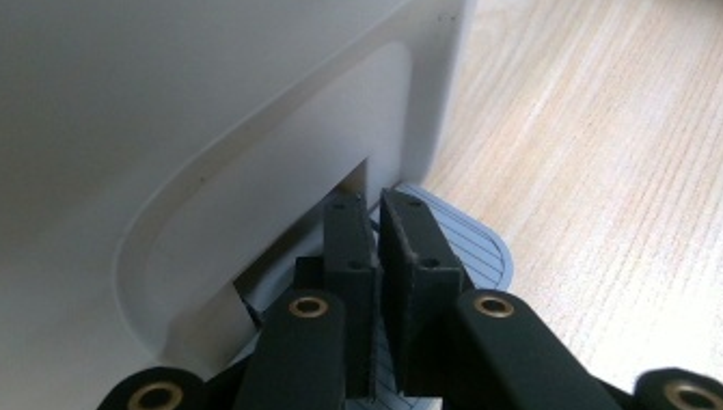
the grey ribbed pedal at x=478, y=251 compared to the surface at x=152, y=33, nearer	the surface at x=152, y=33
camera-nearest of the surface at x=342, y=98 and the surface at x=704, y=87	the surface at x=342, y=98
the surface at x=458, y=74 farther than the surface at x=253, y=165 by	10.5 centimetres
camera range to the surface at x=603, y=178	14.3 centimetres
